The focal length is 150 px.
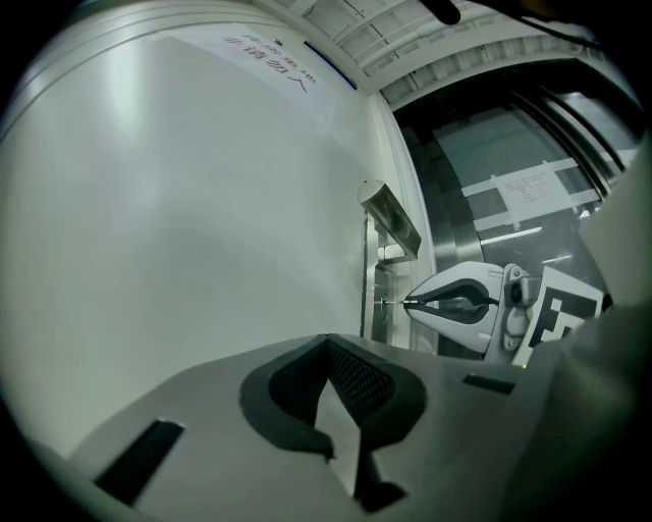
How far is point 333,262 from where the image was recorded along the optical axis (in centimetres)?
15.5

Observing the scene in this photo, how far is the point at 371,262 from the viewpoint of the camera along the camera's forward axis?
0.632ft

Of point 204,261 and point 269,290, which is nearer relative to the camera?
point 204,261

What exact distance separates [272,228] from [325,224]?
6.0 centimetres

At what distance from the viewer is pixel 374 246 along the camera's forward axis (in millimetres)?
198

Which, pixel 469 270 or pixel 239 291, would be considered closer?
pixel 239 291

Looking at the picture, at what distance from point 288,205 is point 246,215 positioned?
40mm

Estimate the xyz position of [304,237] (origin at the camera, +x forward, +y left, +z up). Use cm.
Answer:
(13.2, 1.9, 2.1)

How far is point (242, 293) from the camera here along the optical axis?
8.9 centimetres

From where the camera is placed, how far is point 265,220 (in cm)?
10.8

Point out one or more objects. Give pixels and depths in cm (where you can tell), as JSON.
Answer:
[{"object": "paper notice", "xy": [525, 188]}, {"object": "key", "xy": [389, 302], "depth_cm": 20.1}]

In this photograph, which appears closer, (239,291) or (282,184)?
(239,291)

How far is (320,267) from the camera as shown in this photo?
0.140 metres

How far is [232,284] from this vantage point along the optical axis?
8.5 centimetres

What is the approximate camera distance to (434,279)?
0.505 feet

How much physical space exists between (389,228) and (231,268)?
131 mm

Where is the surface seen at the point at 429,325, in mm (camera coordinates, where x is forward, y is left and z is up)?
(140, -111, -70)

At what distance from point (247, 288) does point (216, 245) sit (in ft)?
0.108
